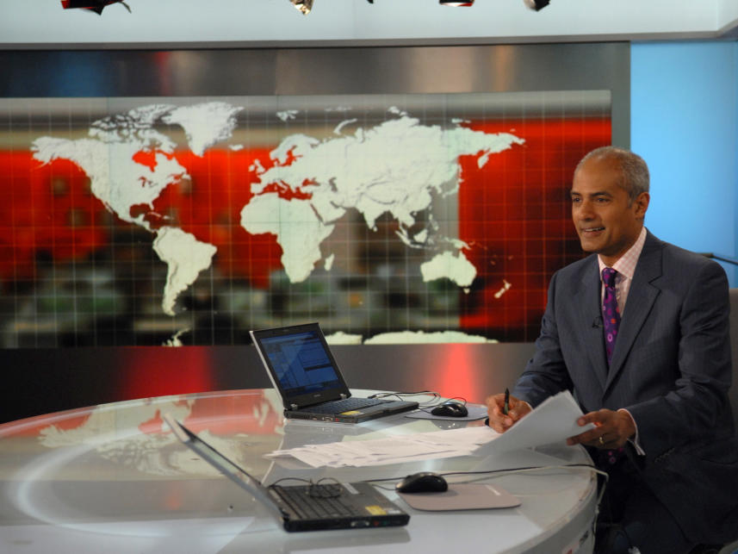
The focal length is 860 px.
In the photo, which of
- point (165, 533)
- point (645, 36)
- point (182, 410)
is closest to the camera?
point (165, 533)

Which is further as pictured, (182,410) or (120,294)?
(120,294)

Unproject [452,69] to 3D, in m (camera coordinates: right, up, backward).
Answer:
(0.45, 1.12, -4.66)

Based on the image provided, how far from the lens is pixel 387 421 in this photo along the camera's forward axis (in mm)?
2177

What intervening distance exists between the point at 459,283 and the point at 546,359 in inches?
97.1

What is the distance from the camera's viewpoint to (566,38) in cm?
457

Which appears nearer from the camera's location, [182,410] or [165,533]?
[165,533]

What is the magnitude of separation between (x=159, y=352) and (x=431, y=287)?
156 centimetres

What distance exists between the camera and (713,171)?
4.66 metres

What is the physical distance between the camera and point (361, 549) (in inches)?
48.1

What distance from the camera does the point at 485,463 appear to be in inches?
67.0

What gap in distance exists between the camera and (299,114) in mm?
4715

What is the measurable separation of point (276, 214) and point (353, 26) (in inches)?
43.2

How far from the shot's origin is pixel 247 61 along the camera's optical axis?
4.69 metres

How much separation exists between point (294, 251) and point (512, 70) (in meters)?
1.54

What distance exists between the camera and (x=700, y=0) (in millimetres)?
4548

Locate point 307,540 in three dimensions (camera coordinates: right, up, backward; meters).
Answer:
(-0.09, -0.38, -1.26)

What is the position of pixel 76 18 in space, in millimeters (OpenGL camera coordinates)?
(-1585, 1399, -4700)

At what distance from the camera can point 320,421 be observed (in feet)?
7.11

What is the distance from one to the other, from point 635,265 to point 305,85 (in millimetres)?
2968

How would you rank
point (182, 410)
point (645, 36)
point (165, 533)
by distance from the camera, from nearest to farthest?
point (165, 533) → point (182, 410) → point (645, 36)

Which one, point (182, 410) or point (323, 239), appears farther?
point (323, 239)

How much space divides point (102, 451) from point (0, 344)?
3349mm
